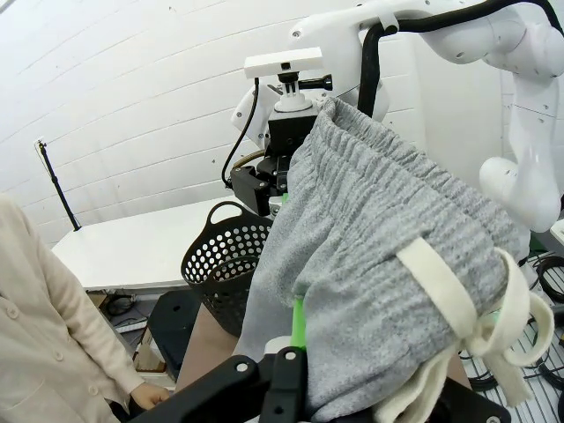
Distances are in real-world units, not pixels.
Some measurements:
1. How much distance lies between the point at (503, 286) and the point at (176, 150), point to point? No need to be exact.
1.8 metres.
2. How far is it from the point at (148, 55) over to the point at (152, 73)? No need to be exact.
0.1 metres.
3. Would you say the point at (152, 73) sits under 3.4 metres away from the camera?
Yes.
